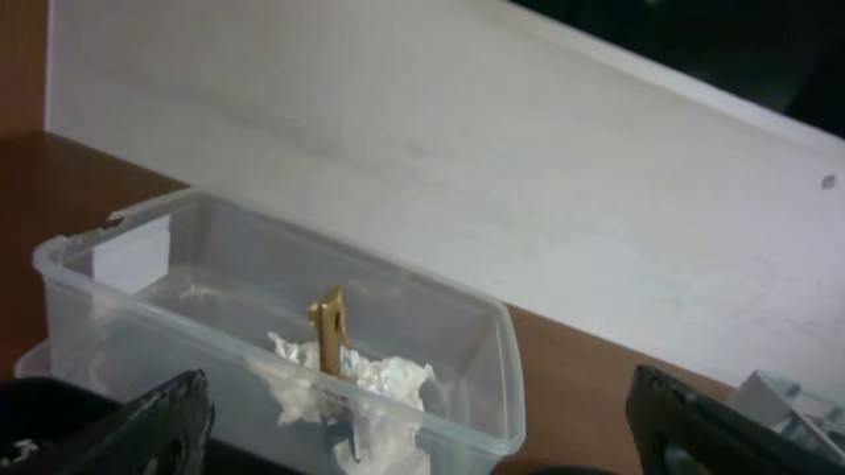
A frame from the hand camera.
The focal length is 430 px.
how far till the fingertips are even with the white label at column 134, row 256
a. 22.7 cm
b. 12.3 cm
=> a.
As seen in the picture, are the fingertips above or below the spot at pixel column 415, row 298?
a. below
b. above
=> a.
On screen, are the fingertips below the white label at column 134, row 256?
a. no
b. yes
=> b.
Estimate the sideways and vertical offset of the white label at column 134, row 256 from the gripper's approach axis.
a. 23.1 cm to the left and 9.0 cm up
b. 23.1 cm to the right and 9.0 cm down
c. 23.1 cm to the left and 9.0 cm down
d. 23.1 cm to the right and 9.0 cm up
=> c.
